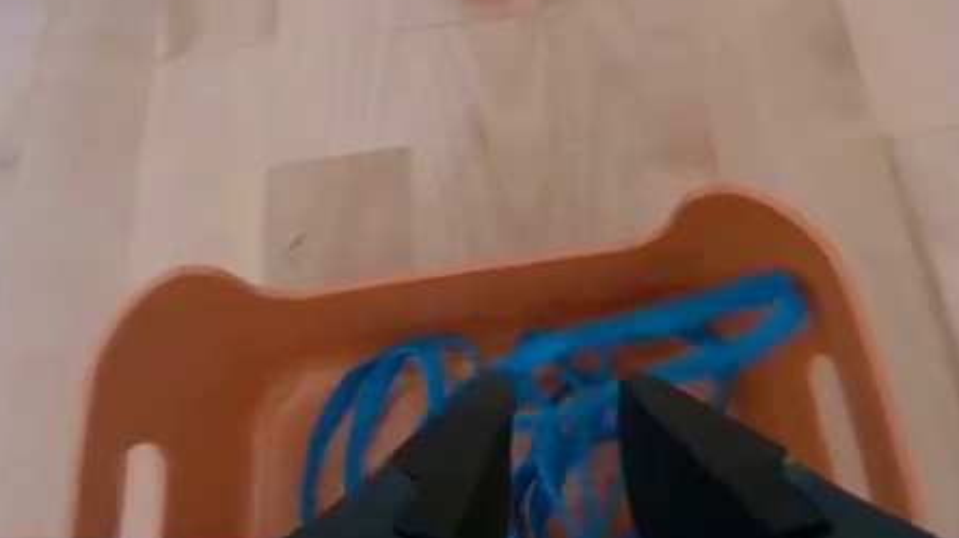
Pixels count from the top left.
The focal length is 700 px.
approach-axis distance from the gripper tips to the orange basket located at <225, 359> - 6.0 cm
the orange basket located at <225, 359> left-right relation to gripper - left
